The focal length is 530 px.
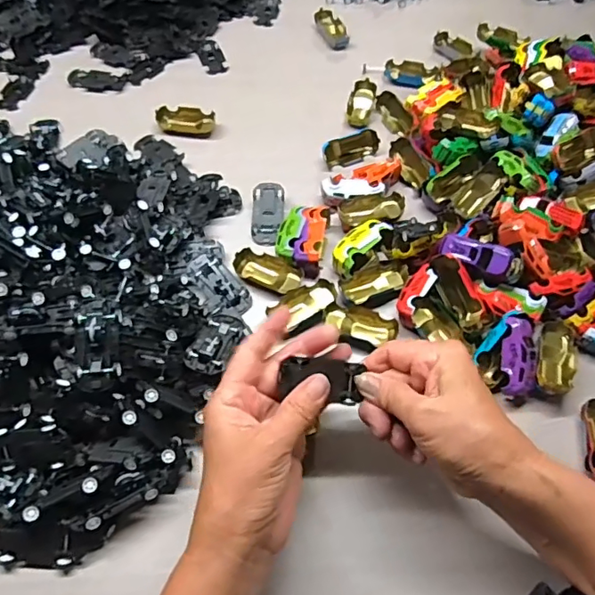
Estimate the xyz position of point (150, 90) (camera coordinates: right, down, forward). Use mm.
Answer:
(-168, -241, 615)

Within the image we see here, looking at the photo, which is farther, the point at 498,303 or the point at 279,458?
the point at 498,303

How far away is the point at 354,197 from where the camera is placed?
20.32 inches

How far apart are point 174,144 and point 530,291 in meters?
0.389

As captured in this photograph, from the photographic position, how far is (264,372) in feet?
1.169

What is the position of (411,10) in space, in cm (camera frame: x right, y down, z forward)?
(16.0, -40.1, 72.1)

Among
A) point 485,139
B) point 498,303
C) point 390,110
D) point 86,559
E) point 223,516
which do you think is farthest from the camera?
point 390,110

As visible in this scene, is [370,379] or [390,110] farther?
[390,110]

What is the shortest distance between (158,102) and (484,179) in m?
0.367

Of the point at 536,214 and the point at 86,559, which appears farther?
the point at 536,214

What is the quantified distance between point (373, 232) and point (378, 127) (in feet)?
0.575

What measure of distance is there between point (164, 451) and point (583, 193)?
463mm

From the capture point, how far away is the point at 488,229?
1.618 ft

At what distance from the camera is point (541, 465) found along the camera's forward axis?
0.980ft

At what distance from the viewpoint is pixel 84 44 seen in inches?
26.15

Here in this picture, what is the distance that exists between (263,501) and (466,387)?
136 millimetres

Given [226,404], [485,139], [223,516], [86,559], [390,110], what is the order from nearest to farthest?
[223,516] < [226,404] < [86,559] < [485,139] < [390,110]

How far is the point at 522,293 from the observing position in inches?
17.60

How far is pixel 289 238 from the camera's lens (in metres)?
0.479

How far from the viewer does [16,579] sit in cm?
36.3

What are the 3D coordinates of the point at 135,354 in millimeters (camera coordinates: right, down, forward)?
(-116, 41, 389)

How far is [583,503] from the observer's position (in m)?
0.294

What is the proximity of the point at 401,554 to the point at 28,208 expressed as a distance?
40.1cm
